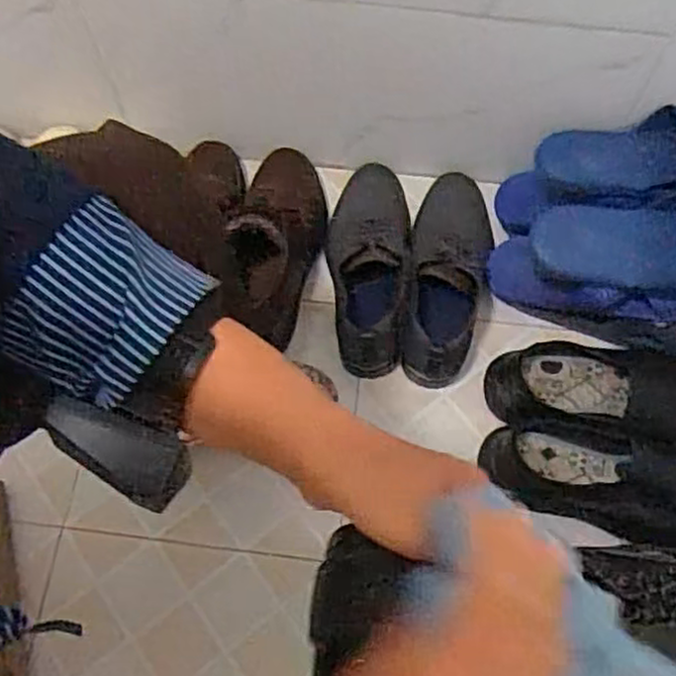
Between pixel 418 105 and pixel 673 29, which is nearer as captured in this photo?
pixel 673 29

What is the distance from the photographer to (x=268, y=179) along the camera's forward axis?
0.93 metres

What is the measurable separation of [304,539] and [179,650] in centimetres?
16.7

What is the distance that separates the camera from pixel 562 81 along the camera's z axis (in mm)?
775

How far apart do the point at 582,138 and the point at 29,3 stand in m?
0.61

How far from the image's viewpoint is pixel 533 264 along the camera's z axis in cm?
81.0

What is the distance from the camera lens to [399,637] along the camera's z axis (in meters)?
0.29

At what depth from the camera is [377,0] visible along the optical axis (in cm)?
71.3

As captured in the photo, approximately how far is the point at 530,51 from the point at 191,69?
371 mm

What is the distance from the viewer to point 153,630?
78.3cm

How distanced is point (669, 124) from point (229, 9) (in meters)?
0.47

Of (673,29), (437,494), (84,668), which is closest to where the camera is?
(437,494)

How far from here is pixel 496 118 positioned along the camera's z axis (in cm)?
83.7

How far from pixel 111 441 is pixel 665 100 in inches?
26.78

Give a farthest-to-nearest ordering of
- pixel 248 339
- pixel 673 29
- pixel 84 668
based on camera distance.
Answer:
pixel 84 668, pixel 673 29, pixel 248 339

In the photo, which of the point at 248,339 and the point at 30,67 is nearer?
the point at 248,339

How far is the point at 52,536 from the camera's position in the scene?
0.82 meters

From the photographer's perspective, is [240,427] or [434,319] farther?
[434,319]

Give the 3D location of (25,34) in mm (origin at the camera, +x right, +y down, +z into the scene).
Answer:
(-341, -332, 809)

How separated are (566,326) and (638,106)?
25.3cm

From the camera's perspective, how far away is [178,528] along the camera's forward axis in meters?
0.82

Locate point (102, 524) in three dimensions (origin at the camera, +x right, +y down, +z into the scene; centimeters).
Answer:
(-25.9, 20.4, 82.6)

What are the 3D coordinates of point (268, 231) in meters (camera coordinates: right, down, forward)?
(-0.075, -0.117, 0.809)
